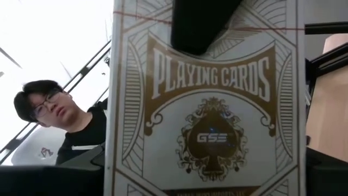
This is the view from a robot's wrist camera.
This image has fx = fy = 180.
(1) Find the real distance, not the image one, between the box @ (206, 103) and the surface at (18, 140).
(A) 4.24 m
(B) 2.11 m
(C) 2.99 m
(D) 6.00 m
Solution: C
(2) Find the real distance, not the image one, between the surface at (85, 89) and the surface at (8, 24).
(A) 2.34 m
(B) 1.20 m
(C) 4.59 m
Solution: B
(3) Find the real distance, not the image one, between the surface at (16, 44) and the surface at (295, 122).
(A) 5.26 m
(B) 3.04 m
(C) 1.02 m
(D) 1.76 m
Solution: B
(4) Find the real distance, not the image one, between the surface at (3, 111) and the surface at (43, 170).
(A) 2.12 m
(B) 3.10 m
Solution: B
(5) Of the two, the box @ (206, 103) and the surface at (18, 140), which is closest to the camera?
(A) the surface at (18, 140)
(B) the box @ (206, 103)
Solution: B
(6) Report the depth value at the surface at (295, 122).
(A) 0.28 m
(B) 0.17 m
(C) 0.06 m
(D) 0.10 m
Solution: C
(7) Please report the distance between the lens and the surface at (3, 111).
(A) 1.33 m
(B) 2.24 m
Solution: B
